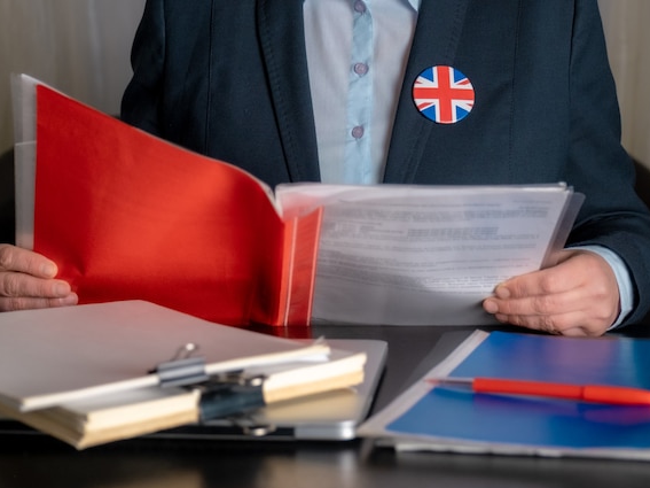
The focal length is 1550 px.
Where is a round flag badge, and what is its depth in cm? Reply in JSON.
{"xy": [444, 94], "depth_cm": 144.6}
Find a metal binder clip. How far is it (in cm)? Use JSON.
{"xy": [182, 369], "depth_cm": 91.0}
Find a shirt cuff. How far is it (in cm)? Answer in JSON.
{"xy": [620, 279], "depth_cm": 128.8}
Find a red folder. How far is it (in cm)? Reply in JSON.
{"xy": [164, 223], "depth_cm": 117.5}
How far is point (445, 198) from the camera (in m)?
1.138
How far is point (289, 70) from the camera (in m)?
1.469
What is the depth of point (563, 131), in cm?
146.3
